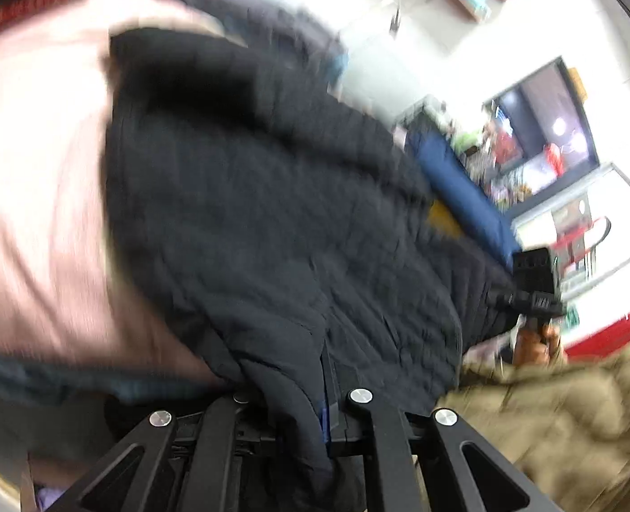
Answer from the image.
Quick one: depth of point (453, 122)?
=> 111.6cm.
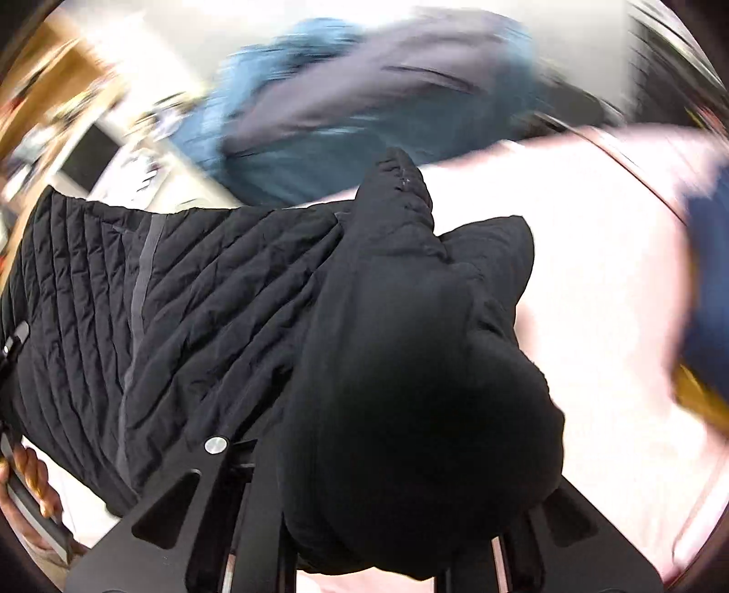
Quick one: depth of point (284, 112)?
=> 84.9cm.
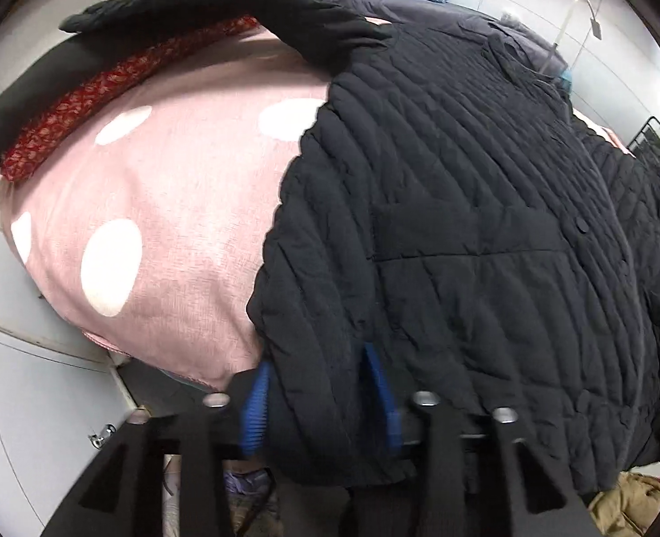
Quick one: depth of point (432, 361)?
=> 11.2cm.
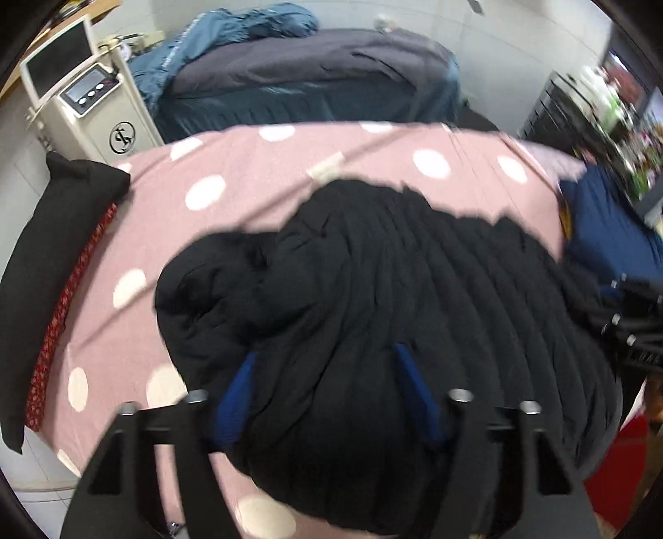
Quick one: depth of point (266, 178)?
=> 37.8cm.
